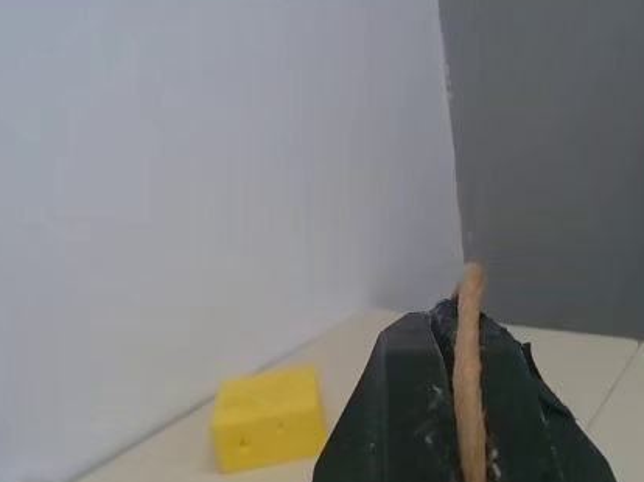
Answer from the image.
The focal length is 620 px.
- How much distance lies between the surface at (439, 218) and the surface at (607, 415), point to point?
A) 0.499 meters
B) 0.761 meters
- A
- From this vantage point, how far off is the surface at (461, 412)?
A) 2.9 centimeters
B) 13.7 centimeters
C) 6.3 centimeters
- C
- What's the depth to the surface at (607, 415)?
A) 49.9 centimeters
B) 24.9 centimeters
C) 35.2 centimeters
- A
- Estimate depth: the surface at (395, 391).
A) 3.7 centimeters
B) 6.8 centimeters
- B
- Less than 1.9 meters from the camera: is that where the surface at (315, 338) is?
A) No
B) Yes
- B
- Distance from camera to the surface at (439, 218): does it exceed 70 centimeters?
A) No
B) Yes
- B
